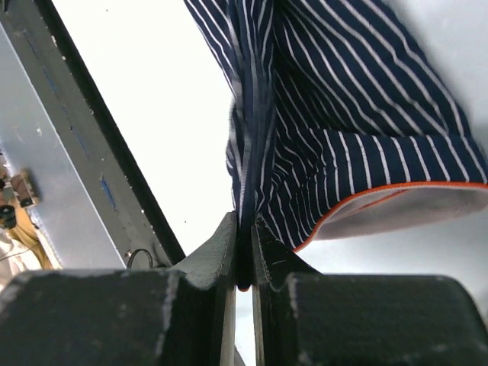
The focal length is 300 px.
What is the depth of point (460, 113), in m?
0.130
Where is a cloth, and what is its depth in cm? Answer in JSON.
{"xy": [351, 141], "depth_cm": 14.9}
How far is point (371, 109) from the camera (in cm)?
14.5
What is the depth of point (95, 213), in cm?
44.3
